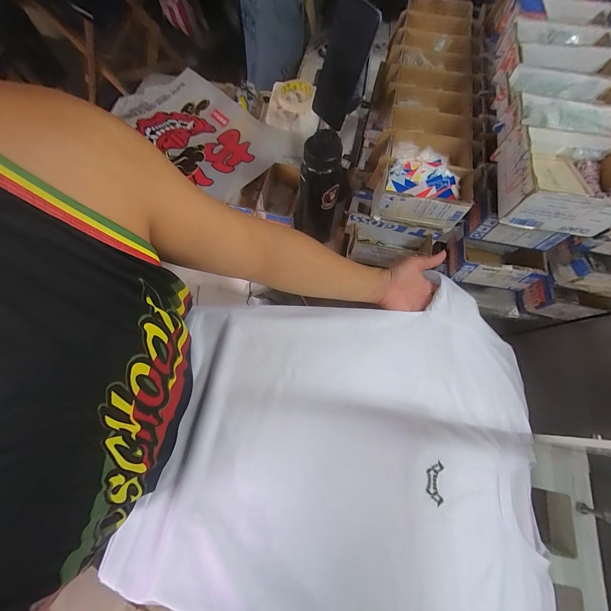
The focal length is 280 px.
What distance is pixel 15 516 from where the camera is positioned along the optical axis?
156 mm

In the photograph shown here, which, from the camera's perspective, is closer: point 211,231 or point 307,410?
point 211,231

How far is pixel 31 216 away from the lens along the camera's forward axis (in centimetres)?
16.3

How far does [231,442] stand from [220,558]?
0.141 m

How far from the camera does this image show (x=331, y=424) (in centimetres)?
44.8

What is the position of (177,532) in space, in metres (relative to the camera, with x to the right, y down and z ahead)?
(-0.179, 0.318, 0.394)

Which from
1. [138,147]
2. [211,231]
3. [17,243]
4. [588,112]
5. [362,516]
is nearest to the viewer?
[17,243]

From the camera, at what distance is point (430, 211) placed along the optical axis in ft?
1.634

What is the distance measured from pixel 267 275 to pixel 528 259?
0.579 m

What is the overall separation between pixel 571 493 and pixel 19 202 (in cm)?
86.5

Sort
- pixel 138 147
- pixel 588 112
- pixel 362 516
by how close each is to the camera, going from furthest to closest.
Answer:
pixel 588 112, pixel 362 516, pixel 138 147

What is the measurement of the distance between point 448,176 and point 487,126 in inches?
5.54

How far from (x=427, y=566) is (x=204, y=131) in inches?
38.82

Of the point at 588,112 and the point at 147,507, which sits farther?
the point at 588,112

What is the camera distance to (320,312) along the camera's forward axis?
1.668 feet

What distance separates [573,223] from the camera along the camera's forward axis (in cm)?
43.7

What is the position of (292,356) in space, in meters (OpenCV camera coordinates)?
(-0.022, 0.086, 0.478)

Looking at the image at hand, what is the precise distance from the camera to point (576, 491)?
536mm

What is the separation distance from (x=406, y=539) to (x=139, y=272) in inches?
18.40

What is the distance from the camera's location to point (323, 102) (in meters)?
0.584

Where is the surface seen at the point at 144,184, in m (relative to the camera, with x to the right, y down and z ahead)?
(-0.126, -0.095, 0.221)

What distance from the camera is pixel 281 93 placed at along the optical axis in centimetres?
75.3

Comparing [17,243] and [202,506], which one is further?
[202,506]
